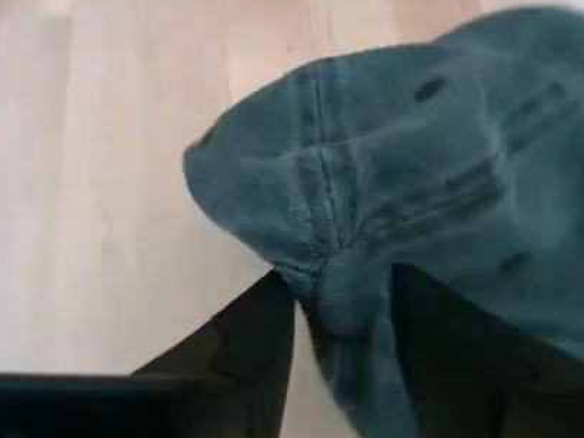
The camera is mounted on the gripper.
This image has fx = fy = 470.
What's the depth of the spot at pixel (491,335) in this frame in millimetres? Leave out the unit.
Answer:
71
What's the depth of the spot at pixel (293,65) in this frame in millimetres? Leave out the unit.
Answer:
258
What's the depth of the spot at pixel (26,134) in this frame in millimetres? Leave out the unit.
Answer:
261
